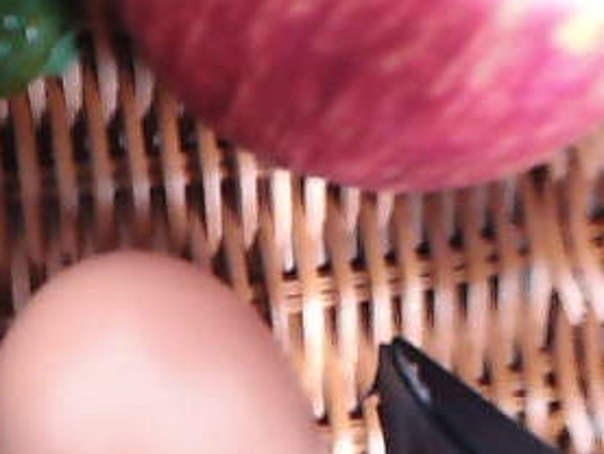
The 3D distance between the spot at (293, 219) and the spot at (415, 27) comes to 7.2 centimeters.
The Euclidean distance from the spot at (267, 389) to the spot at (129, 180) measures 4.1 centimeters.
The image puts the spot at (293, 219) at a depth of 15.0 centimeters.
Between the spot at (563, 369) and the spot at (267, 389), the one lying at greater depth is the spot at (563, 369).
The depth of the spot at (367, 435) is 15.7 centimeters.
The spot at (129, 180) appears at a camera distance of 14.3 centimeters.
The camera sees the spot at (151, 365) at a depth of 11.2 centimeters.
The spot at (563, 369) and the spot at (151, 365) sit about 7.5 centimeters from each other.
